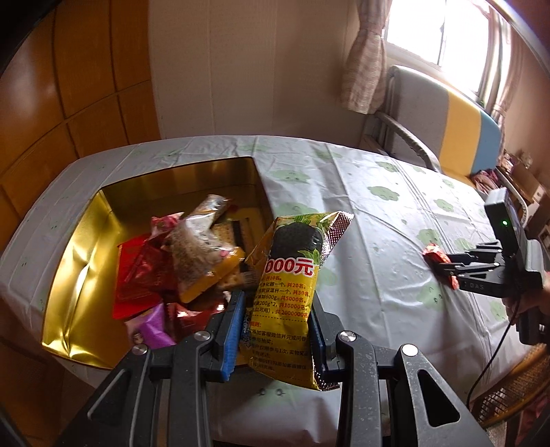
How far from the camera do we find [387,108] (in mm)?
899

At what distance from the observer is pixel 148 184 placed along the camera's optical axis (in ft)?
0.942

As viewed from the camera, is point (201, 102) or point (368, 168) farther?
point (201, 102)

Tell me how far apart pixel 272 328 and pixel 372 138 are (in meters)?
1.386

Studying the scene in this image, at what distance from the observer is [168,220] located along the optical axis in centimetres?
23.6

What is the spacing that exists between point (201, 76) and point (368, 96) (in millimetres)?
978

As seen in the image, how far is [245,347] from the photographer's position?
0.311ft

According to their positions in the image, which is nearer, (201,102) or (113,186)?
(113,186)

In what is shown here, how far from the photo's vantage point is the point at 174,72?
0.899m

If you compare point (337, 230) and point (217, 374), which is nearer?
point (217, 374)

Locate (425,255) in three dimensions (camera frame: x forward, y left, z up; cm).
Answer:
(25.6, -22.8, -2.3)

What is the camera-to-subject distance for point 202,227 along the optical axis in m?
0.209

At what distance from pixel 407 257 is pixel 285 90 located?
122.2 cm

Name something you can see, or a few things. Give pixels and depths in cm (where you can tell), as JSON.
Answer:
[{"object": "yellow snack packet", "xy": [290, 285], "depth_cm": 9.9}, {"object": "curtained window", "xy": [437, 31]}, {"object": "chair", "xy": [443, 130]}, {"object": "gold-lined box", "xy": [79, 275]}]

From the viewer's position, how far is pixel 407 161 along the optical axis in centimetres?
95.4

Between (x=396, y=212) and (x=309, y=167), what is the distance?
0.180 m

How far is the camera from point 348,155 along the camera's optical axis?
435 millimetres

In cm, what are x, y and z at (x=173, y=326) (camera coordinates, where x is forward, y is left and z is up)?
(16.3, 8.9, -7.7)
